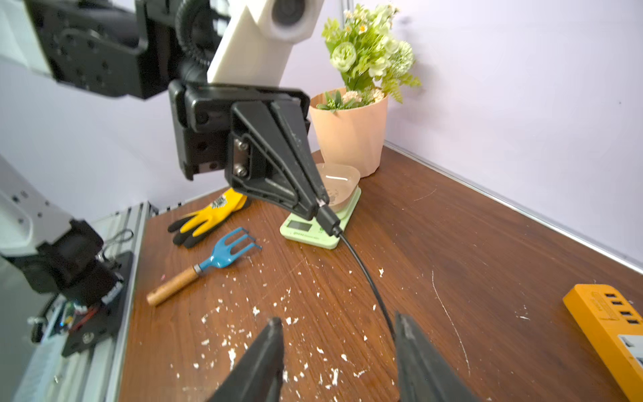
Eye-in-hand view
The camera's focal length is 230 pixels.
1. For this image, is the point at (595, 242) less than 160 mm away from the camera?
No
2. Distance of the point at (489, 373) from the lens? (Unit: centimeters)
26.9 cm
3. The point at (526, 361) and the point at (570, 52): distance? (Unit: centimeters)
40.9 cm
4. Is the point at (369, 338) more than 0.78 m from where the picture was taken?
No
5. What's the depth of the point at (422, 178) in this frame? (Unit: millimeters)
583 mm
